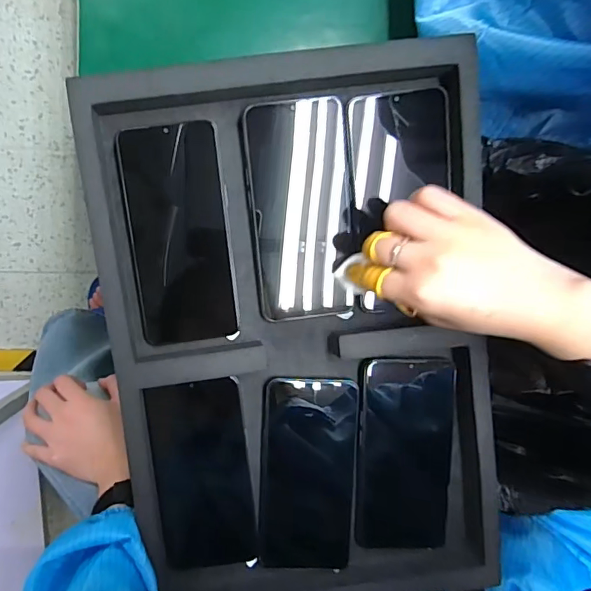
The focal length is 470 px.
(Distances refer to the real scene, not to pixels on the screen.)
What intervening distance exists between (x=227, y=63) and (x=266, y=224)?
11.7 centimetres

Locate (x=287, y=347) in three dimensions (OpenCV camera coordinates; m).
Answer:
(-0.010, 0.044, 0.388)

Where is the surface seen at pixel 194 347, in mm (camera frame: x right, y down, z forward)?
(-83, 42, 366)

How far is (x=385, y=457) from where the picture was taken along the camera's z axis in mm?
579

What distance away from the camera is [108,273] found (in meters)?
0.329

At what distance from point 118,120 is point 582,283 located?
331mm

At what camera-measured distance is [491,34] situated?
0.400 meters

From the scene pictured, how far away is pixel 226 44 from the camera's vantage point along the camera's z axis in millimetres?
447

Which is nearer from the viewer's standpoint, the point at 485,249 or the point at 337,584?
the point at 485,249

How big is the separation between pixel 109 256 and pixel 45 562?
23.6 centimetres

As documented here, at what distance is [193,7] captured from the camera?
0.446 meters

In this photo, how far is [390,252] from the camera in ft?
1.038

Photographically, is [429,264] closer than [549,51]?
Yes

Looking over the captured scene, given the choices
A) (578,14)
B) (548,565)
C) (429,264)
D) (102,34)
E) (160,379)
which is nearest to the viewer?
(429,264)

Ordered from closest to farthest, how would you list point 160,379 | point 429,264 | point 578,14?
point 429,264 → point 160,379 → point 578,14

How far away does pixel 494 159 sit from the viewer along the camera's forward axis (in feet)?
1.344

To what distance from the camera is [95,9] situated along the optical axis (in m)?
0.419

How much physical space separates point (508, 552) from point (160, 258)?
2.019 feet

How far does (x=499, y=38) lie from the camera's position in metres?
0.396

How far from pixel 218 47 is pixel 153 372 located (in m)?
0.307

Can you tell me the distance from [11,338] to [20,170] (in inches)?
13.12

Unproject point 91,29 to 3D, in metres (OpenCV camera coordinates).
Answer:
(-0.187, -0.239, 0.419)

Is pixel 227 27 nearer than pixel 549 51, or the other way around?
pixel 549 51
